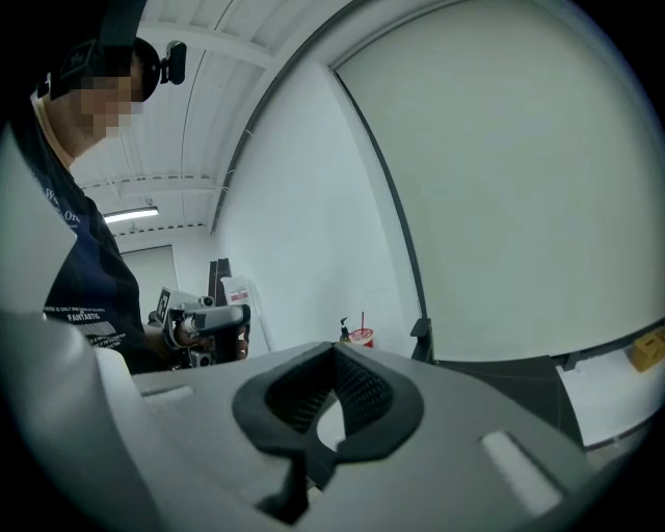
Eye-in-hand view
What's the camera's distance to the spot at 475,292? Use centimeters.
44.5
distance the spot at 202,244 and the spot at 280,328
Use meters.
3.056
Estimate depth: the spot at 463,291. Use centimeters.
47.3
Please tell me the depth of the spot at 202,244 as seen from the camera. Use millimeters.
2794
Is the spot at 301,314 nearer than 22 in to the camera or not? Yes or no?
no
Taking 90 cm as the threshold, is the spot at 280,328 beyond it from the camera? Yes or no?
yes
